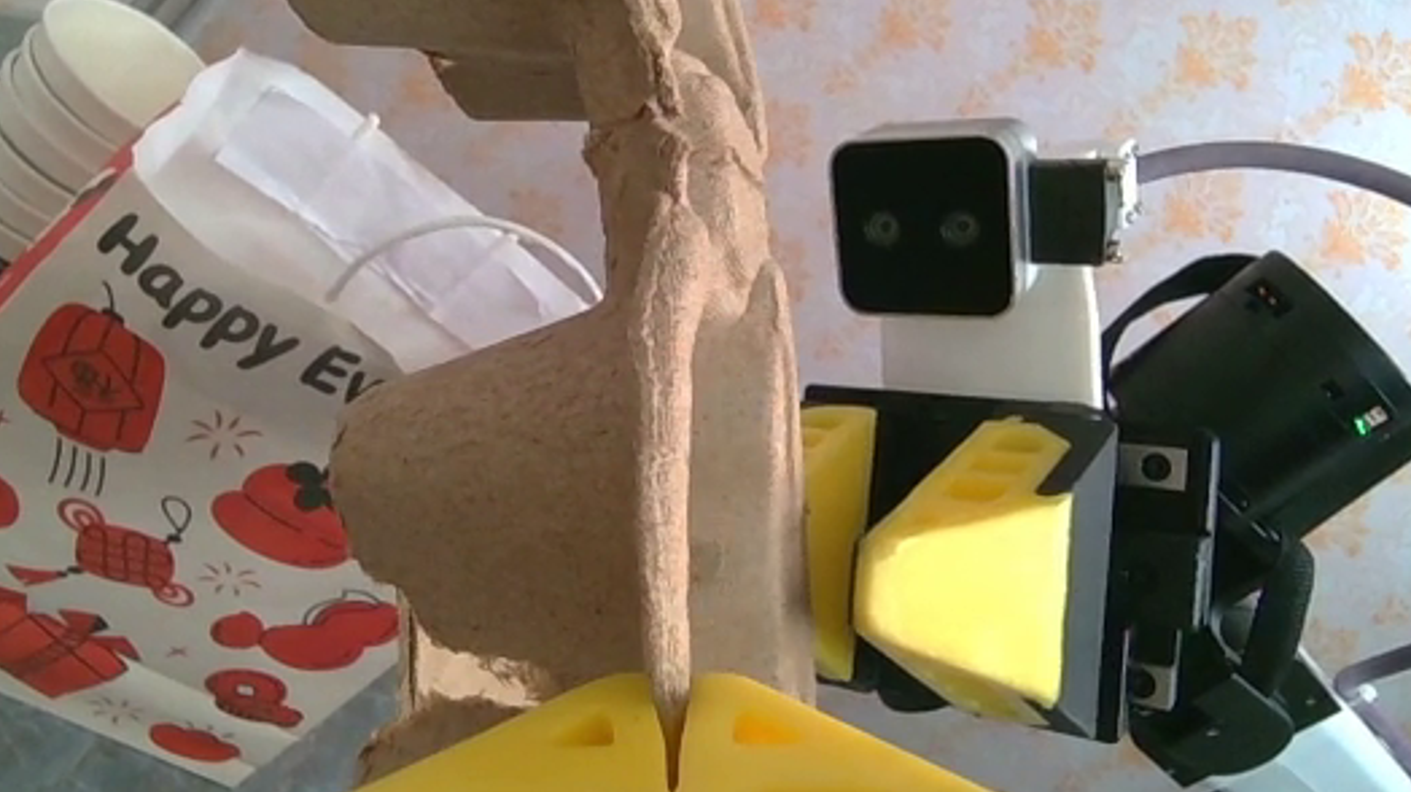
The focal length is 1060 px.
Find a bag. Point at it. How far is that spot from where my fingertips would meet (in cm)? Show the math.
Where the fingertips would meet: at (670, 728), depth ≈ 9.4 cm
Bag: at (82, 515), depth ≈ 38.0 cm
Ahead = object depth - fingertip depth = 38.0 - 9.4 = 28.6 cm
Right of the fingertips ≈ -20.9 cm
Down from the fingertips ≈ 3.0 cm
Straight-line distance = sqrt(ahead^2 + right^2 + down^2) = sqrt(28.6^2 + (-20.9)^2 + 3.0^2) = 35.5 cm
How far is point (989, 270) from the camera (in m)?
0.232
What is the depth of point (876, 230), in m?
0.245
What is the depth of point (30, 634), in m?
0.427
